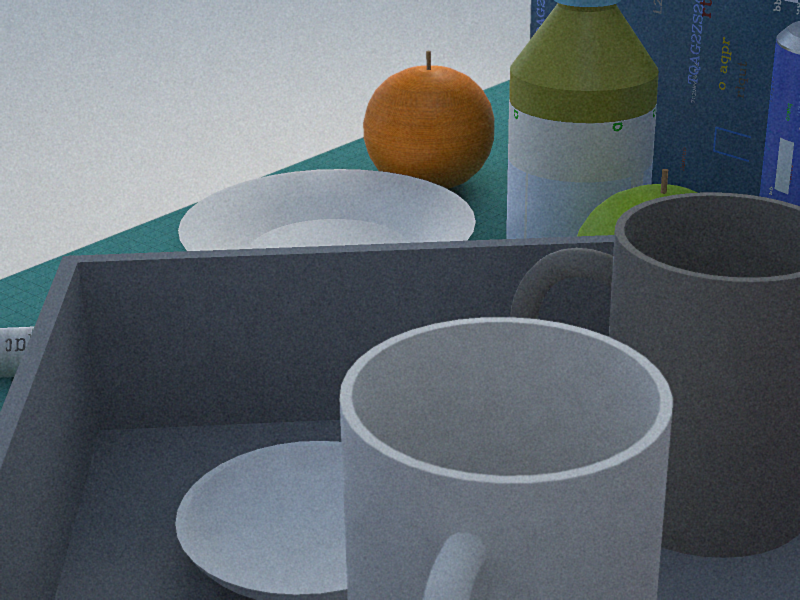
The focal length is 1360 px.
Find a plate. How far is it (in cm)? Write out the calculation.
Position in the image: (326, 212)
Opposite edges: (186, 213), (466, 202)
Span in pixels = √((466 − 186)² + (213 − 202)²) = 280 px
Real span ≈ 14.2 cm
Distance from the camera = focal length × real span ÷ span in pixels = 1360 × 14.2 ÷ 280 = 69.0 cm
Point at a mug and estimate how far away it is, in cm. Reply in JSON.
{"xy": [709, 356], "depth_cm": 42.2}
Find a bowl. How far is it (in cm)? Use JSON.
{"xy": [271, 523], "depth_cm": 46.8}
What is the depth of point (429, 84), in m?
0.730
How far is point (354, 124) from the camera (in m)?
2.807
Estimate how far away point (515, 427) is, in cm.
39.9
